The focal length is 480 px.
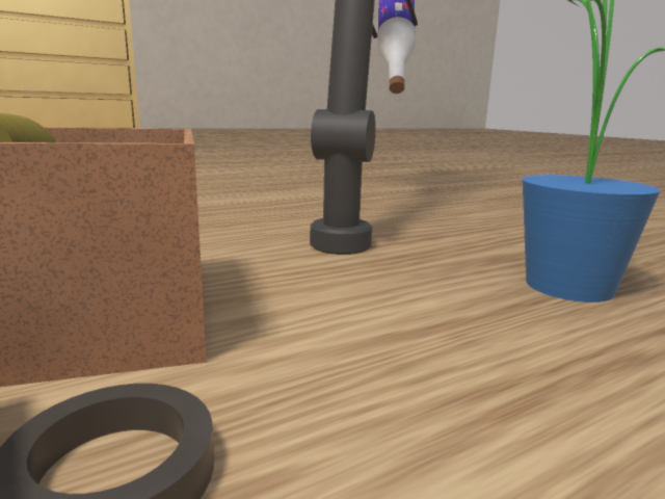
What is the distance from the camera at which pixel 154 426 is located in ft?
0.97

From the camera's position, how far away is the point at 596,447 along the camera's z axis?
295 millimetres

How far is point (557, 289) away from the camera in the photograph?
52.7 centimetres

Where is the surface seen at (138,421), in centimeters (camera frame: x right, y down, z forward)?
(-12.1, 10.7, 29.7)

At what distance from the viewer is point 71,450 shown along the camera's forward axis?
11.01 inches

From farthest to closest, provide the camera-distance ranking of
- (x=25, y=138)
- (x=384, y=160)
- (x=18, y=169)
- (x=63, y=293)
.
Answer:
(x=384, y=160) > (x=25, y=138) > (x=63, y=293) > (x=18, y=169)

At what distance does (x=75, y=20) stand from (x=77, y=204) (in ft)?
4.37

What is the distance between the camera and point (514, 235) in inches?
31.21

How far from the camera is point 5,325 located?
329mm

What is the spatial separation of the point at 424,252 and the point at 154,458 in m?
0.49

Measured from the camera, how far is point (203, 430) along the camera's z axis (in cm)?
26.4

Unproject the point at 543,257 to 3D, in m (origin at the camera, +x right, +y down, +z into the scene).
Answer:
(0.234, 0.009, 0.528)

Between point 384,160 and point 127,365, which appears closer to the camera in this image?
point 127,365

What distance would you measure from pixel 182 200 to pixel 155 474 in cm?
18.1

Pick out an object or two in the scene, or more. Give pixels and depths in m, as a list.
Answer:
- bottle [396,40]: 0.925 m

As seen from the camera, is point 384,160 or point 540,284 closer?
point 540,284

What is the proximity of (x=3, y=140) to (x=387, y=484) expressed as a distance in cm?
33.8

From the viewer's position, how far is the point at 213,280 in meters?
0.56
